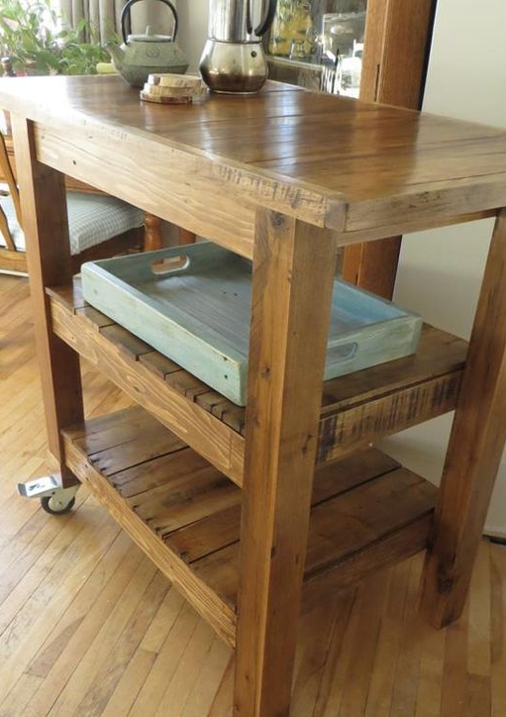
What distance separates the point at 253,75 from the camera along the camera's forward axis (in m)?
1.28

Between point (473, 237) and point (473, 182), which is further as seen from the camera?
point (473, 237)

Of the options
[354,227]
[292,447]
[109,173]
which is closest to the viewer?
[354,227]

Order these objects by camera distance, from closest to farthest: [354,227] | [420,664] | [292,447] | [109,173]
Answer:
[354,227], [292,447], [109,173], [420,664]

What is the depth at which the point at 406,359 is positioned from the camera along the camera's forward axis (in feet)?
3.67

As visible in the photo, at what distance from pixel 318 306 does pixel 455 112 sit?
0.70 m

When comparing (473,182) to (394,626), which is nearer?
(473,182)

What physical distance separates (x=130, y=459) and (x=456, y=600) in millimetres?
687

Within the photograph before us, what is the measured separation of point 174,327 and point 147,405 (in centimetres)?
16

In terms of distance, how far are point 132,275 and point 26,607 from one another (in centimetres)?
67

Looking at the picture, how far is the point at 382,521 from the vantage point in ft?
4.19

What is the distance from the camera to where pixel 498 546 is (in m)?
1.59

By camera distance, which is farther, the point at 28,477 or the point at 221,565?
the point at 28,477

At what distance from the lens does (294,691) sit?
1.24m

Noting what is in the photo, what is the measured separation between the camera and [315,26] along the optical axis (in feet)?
5.86

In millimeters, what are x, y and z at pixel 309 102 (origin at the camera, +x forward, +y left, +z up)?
(1284, -102, 461)

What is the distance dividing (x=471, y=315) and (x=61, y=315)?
2.65 ft

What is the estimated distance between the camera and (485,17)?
123 centimetres

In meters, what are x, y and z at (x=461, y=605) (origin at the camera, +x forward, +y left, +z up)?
(1.37, -0.40, -0.48)

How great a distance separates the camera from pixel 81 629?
1352 millimetres

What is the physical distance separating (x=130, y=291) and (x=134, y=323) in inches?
2.1

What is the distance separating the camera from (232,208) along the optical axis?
856mm

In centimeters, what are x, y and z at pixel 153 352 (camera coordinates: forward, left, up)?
(117, 16, 1)
